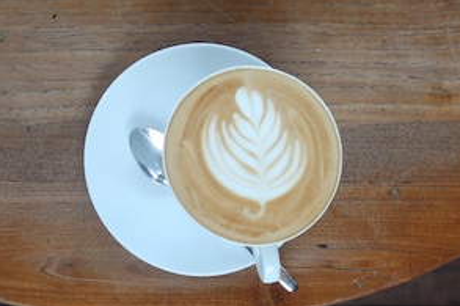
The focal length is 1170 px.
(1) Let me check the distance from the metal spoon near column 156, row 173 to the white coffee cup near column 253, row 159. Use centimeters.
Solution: About 7.4 cm.
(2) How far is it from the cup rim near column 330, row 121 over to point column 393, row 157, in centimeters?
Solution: About 10.4 cm.
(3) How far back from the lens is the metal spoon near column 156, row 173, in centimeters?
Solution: About 70.8 cm.
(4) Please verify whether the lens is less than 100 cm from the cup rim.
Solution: Yep.
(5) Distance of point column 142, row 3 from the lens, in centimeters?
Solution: About 73.5 cm.
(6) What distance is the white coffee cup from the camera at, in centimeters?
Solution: About 65.9 cm.
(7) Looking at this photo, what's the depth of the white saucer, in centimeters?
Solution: About 72.2 cm.
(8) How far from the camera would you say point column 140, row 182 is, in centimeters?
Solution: About 72.1 cm.
